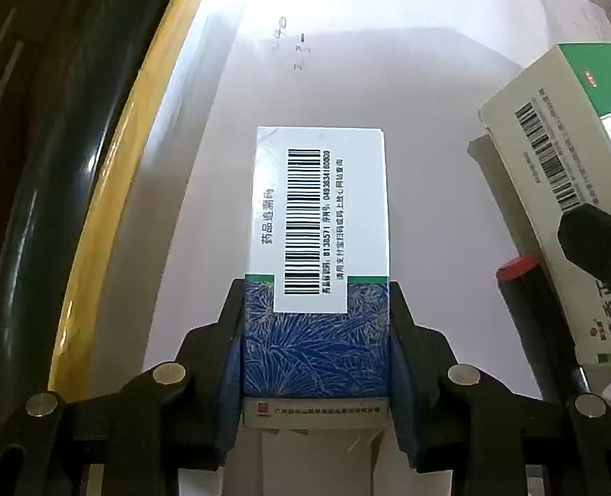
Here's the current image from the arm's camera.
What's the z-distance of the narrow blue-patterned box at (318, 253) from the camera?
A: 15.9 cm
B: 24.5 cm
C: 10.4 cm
C
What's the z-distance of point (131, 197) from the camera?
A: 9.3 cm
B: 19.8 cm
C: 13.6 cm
C
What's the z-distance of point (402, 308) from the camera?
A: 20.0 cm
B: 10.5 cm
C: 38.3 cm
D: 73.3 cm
B
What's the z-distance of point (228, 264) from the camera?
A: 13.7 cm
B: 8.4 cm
A
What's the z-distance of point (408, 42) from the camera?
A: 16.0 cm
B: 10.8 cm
A
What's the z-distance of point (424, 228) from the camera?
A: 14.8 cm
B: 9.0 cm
A
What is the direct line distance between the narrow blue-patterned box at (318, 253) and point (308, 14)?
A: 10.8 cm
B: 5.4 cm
A
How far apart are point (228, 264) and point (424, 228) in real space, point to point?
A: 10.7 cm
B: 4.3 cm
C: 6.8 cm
C
